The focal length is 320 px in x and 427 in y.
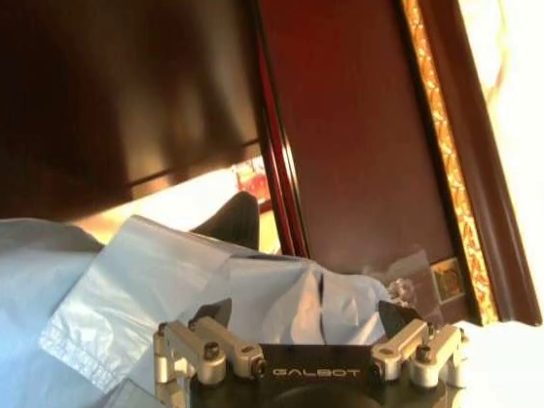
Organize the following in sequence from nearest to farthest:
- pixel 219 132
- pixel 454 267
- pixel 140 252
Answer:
pixel 140 252 < pixel 454 267 < pixel 219 132

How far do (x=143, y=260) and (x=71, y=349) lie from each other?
6.9 cm

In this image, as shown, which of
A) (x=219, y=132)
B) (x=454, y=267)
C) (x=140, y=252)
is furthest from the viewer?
(x=219, y=132)

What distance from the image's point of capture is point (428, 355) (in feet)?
0.41

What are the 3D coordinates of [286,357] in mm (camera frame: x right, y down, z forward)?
(6, 49, 133)

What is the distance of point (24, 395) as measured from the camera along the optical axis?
0.803 feet

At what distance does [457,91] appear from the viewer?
0.867 feet

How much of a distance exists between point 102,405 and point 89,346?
35 mm

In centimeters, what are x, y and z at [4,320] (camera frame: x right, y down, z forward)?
(-19.1, 6.3, 23.7)

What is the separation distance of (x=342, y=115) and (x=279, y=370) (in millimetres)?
199

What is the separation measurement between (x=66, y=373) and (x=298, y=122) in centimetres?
23.3

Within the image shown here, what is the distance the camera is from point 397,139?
0.918 feet

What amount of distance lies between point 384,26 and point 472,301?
200mm

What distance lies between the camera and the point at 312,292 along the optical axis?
24.3 centimetres

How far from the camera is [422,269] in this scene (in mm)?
266

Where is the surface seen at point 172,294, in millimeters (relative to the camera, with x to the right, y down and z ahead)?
(-73, 50, 240)

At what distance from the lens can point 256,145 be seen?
1.40 m

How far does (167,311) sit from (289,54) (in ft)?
0.63

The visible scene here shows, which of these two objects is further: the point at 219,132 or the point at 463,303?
the point at 219,132

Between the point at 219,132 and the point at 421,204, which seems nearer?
the point at 421,204

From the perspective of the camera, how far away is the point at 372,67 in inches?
11.30

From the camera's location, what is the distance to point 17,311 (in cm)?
23.6
